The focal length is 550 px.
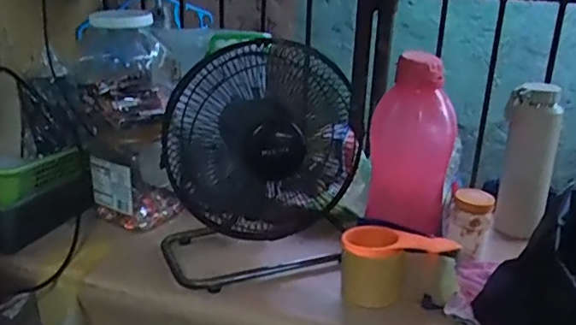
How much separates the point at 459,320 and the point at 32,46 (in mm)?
844

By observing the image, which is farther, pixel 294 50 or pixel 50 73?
pixel 50 73

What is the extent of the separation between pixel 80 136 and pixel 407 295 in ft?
1.875

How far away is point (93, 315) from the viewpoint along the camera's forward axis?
77.2 centimetres

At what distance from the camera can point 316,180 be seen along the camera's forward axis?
104.1cm

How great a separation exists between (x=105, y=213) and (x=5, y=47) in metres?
0.360

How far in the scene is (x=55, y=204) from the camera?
86.6 cm

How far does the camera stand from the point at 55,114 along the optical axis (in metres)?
0.892

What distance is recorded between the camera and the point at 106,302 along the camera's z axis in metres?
0.757

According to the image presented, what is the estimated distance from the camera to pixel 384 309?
0.716 metres

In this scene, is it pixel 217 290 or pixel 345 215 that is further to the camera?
pixel 345 215

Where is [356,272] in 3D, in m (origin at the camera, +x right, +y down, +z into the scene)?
(0.090, 0.143, 0.718)

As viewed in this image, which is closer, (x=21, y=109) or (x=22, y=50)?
(x=21, y=109)

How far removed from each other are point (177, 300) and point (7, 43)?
59.1cm

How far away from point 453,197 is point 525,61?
1.593 metres

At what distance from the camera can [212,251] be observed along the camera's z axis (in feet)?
2.764

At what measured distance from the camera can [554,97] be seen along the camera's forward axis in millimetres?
825

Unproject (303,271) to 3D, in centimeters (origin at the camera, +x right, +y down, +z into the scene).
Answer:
(2.3, 15.7, 79.3)

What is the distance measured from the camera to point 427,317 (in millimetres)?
705

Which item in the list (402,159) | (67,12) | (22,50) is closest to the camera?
(402,159)

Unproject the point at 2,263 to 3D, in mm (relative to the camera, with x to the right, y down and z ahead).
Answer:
(-416, 148, 804)

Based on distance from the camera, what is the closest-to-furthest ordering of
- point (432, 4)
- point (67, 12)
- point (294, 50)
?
point (294, 50) → point (67, 12) → point (432, 4)

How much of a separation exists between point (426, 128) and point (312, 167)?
1.015 feet
